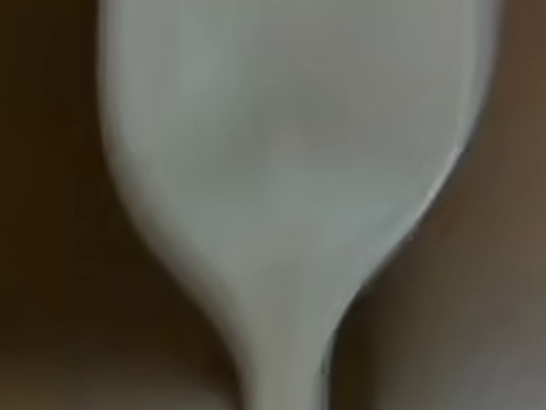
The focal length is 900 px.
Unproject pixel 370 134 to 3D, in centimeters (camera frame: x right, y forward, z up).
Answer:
(1.0, 10.0, 0.7)

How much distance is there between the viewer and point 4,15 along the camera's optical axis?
99mm

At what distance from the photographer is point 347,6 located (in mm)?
95

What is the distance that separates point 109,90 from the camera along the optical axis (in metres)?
0.10

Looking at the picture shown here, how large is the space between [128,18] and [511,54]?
0.04 m

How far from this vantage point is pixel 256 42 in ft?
0.31

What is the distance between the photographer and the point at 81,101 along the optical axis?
0.10 metres

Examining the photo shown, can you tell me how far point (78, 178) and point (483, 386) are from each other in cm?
5.5

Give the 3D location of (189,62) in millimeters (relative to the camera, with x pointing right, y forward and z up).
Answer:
(-9, 96, 15)

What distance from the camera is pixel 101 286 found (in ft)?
0.35

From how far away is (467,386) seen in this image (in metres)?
0.11

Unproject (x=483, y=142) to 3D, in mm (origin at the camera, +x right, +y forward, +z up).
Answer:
(23, 109, 7)

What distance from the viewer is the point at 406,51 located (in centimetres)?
9.8

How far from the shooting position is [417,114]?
100 mm

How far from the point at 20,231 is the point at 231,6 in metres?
0.04
